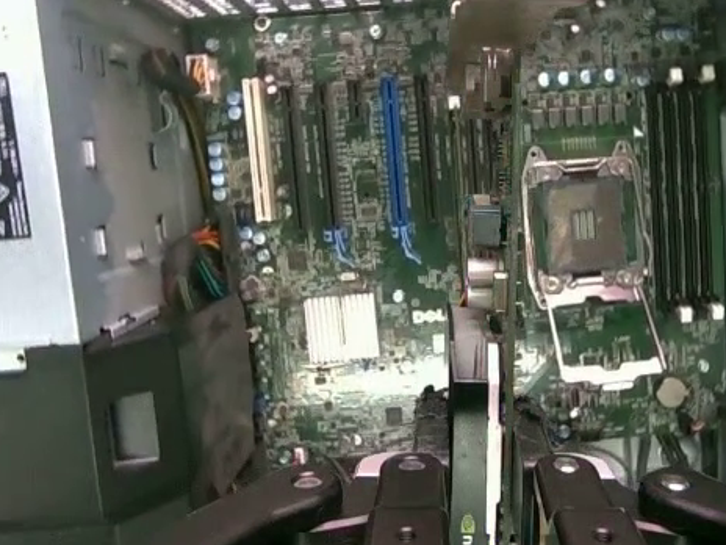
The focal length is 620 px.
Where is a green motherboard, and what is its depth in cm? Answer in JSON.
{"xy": [341, 328], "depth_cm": 38.7}
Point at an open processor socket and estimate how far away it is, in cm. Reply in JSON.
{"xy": [582, 220], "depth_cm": 39.1}
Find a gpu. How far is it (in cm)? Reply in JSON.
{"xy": [476, 437], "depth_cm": 13.0}
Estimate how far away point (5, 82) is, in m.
0.23
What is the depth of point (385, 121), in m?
0.38
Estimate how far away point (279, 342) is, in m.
0.39
